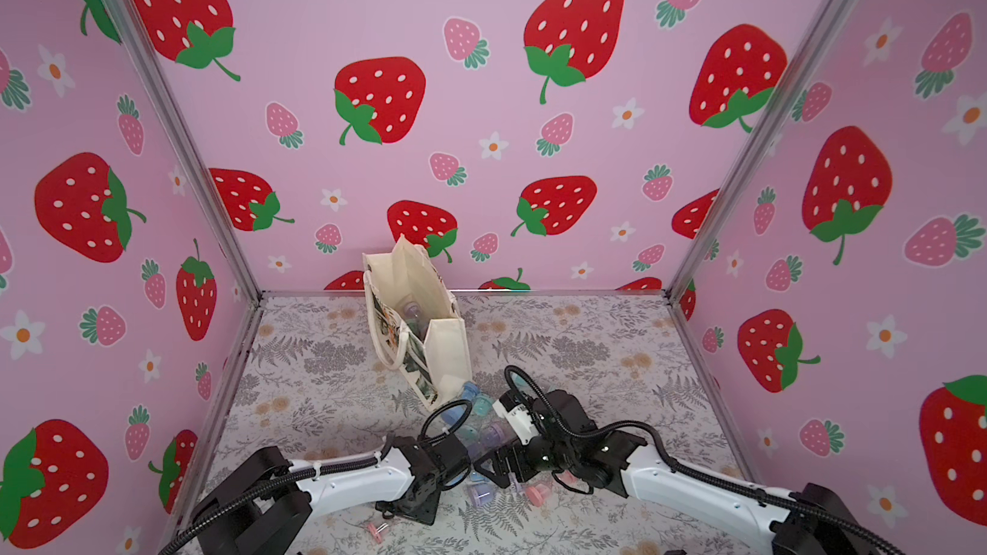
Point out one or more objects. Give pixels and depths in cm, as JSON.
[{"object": "lilac hourglass", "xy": [481, 494], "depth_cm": 84.7}]
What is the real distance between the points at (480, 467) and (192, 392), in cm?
67.3
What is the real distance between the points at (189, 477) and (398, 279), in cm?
62.8
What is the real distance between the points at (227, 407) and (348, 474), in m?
0.64
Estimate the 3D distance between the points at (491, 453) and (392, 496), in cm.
20.7
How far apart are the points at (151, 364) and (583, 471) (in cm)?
79.4
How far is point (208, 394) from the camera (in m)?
1.05
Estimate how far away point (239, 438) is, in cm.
96.3
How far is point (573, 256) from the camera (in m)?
1.19
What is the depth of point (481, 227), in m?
1.12
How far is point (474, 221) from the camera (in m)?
1.10
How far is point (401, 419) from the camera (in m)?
0.99
